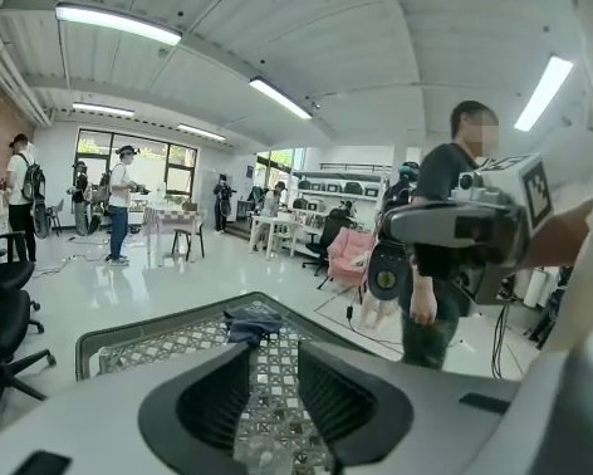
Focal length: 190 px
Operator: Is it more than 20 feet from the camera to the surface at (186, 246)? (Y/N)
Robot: N
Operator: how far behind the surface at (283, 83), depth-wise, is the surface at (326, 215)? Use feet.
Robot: 4
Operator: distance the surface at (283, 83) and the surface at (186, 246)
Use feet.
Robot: 10
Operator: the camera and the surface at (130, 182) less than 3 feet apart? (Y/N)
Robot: N
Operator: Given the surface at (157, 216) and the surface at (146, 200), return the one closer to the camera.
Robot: surface at (157, 216)
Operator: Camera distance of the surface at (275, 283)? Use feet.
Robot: 8
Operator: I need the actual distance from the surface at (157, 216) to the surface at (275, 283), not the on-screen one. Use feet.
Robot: 6
